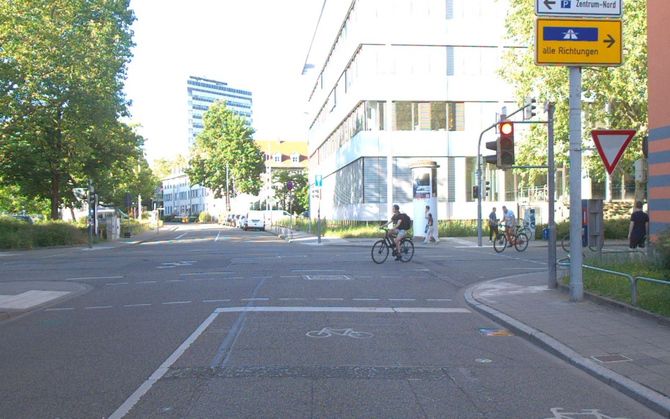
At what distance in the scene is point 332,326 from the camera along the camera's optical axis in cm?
944

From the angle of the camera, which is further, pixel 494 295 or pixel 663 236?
pixel 494 295

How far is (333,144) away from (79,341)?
5837cm

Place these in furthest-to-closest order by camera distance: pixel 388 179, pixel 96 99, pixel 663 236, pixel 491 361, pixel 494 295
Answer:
pixel 388 179 > pixel 96 99 > pixel 494 295 > pixel 663 236 > pixel 491 361

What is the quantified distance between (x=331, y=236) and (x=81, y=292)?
27.6m

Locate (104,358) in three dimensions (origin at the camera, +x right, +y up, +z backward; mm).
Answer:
(-2638, -1617, -7729)

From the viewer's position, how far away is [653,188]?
17.1 meters

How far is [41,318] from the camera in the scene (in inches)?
443

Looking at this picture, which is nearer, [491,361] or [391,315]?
[491,361]

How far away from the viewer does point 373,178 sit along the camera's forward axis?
47.2 metres

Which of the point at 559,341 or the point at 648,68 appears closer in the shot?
the point at 559,341

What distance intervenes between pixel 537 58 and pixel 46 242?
99.2ft

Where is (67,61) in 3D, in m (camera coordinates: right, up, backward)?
(-12.79, 6.74, -32.51)

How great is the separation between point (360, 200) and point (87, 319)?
38.3 metres

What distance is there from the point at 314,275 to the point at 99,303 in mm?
5710

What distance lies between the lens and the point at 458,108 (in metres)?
48.0

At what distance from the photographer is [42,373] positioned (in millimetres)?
7136

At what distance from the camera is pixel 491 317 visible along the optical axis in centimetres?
1086

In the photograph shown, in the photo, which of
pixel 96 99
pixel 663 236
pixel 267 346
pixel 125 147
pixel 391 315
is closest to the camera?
pixel 267 346

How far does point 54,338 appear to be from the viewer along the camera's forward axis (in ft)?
31.0

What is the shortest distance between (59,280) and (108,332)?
9.00 m

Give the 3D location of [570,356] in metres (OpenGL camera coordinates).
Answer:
(2.70, -1.61, -7.68)

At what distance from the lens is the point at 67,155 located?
140ft
